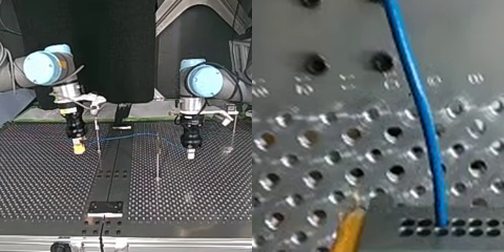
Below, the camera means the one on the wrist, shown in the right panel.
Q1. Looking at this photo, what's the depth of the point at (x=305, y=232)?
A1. 283 mm

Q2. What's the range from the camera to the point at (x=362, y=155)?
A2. 273 mm

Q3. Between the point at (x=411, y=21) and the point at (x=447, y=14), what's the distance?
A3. 17 mm

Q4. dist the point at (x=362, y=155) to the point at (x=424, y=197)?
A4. 37 mm

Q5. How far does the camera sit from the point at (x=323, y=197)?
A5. 278 mm

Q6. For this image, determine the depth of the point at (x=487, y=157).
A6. 271 mm

